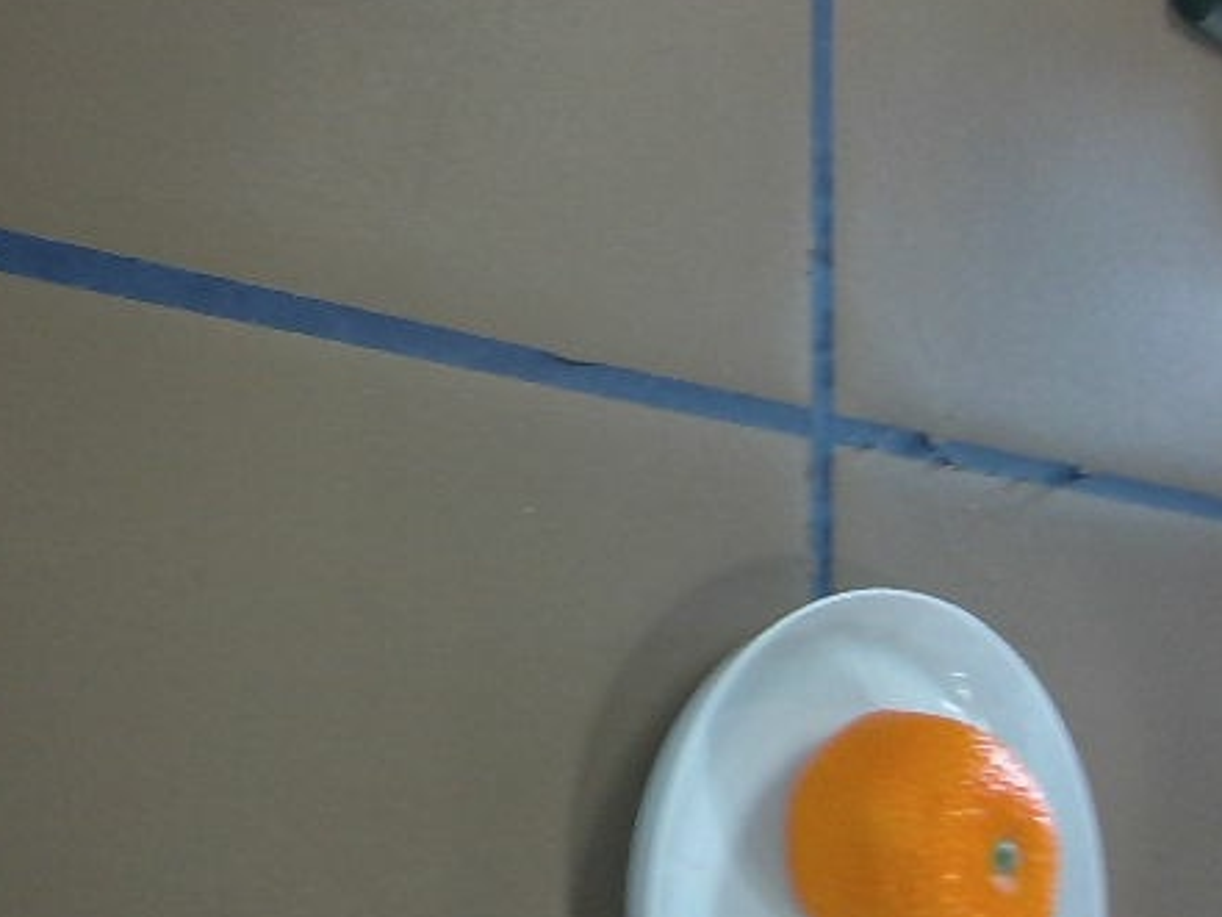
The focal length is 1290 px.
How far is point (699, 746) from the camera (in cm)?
36.8
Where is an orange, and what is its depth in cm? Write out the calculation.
Location: (924, 826)
Opposite edges: (788, 851), (1057, 851)
Span in the image = 1057 - 788 = 269 px
True span ≈ 7.4 cm
Depth = focal length * true span / span in the image = 1290 * 7.4 / 269 = 35.5 cm
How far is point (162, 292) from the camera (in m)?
0.31
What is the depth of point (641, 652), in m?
0.37
